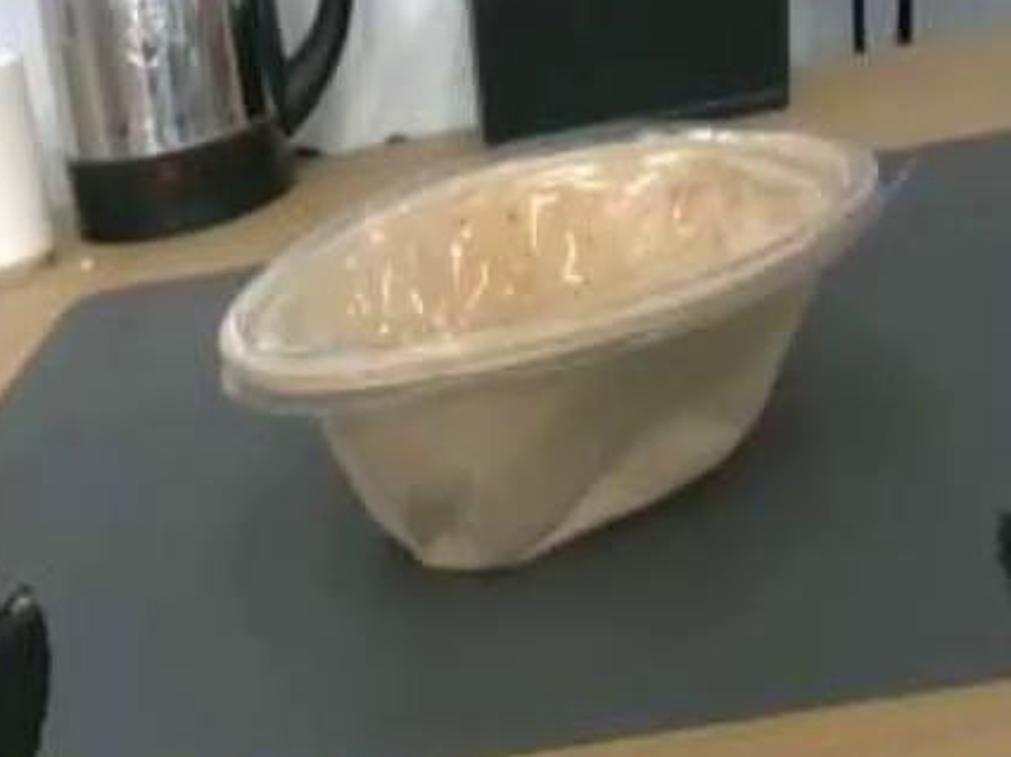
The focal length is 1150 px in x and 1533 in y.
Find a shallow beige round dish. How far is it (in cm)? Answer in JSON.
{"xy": [530, 342], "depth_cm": 27.9}
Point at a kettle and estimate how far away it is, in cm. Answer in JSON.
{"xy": [181, 93], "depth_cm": 71.2}
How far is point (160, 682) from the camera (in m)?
0.328
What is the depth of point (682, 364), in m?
0.315
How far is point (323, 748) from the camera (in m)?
0.290
